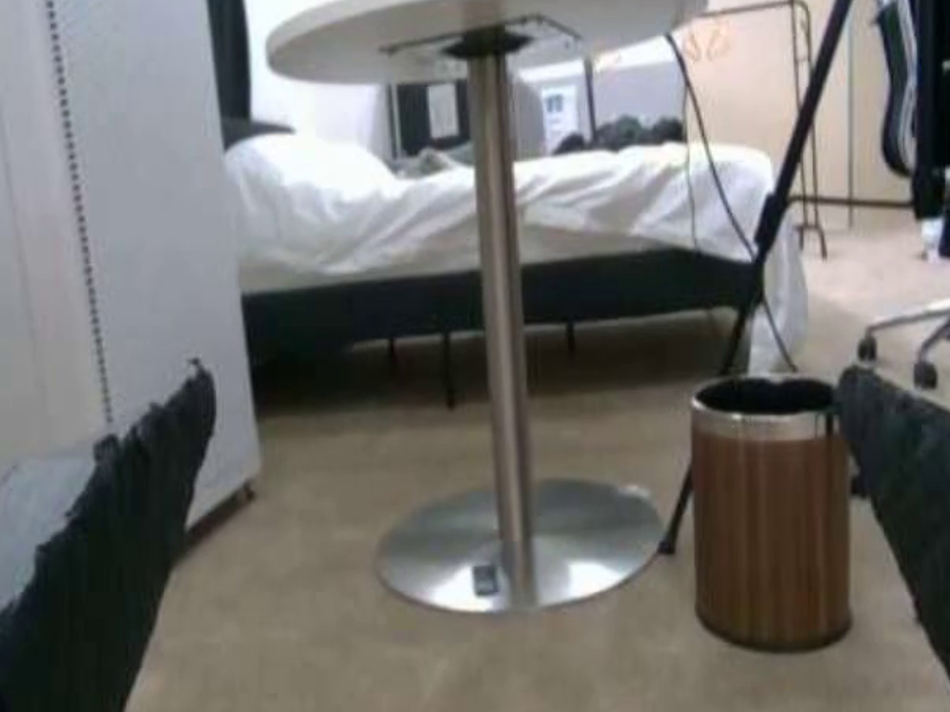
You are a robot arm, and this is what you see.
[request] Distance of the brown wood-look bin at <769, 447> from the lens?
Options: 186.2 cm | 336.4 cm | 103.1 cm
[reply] 103.1 cm
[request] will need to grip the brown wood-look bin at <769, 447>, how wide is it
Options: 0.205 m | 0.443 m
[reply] 0.205 m
